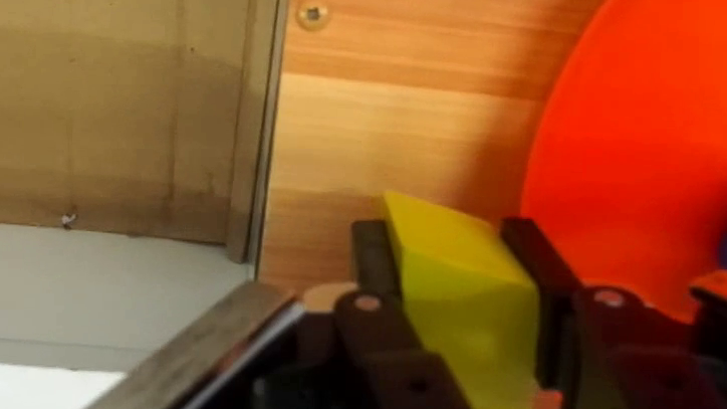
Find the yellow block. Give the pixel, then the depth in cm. (x=470, y=311), 14.9 centimetres
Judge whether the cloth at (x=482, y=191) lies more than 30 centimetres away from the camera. I don't see any cloth in this image.
